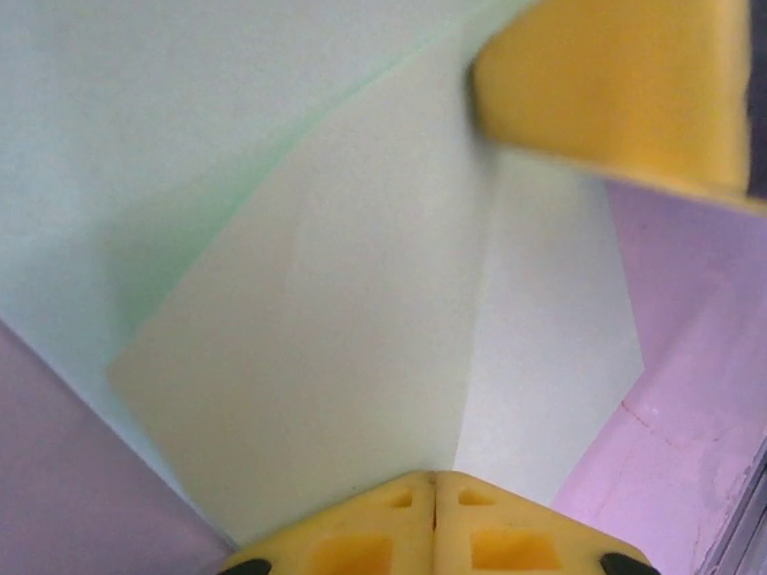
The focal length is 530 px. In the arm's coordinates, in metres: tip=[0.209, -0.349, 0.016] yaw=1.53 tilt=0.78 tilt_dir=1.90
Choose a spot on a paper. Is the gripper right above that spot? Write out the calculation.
Paper: pixel (331, 317)
Going straight down, the gripper lands at: (426, 495)
Error right in the image ≈ -0.018 m
Error up in the image ≈ 0.036 m
Image right, in the arm's axes = (cos(yaw), sin(yaw)) = (cos(1.53), sin(1.53)) = (0.041, 0.999)
Image up, in the arm's axes = (-sin(yaw), cos(yaw)) = (-0.999, 0.041)
Move = error right × image right + error up × image up = -0.018 × (0.041, 0.999) + 0.036 × (-0.999, 0.041) = (-0.037, -0.017) m
Target = tip + move = (0.209, -0.349) + (-0.037, -0.017) = (0.172, -0.366) m
Length of the move = √((-0.037)² + (-0.017)²) = 0.041 m
Lined up (within 0.02 m)? 0.041 ≥ 0.02, so no
